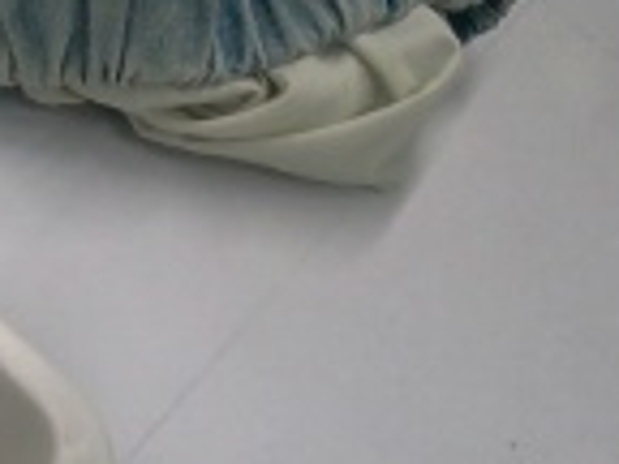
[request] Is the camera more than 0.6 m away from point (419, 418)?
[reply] Nope
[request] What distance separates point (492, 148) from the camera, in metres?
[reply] Point (492, 148) sits about 0.33 m away.
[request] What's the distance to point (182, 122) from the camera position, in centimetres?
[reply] Maybe 25 cm.
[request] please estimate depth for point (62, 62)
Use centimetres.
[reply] The depth is 22 cm.
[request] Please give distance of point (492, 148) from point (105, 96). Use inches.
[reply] Estimated: 6 in.
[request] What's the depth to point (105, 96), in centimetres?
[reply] The depth is 24 cm.
